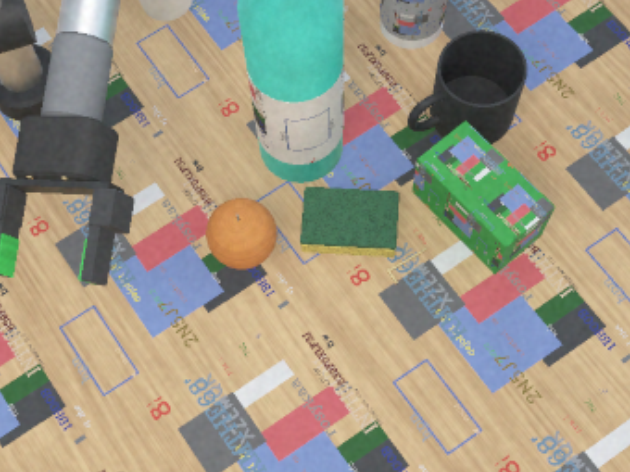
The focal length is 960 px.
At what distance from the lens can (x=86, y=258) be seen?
0.749 meters

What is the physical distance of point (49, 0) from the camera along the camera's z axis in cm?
111.2

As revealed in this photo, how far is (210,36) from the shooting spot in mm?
1087

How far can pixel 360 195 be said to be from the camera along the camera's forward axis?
0.974 m

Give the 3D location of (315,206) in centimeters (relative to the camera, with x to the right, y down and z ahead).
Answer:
(0.1, -2.9, 97.1)

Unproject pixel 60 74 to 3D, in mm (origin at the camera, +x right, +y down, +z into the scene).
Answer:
(-204, -128, 782)

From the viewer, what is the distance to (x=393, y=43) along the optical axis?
3.527 feet

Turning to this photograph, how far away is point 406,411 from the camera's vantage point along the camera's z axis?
91.0 cm

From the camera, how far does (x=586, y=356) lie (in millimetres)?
928

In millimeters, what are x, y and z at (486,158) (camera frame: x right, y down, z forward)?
(164, -73, 938)

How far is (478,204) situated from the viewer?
3.014ft

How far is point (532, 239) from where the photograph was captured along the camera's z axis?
3.156 feet
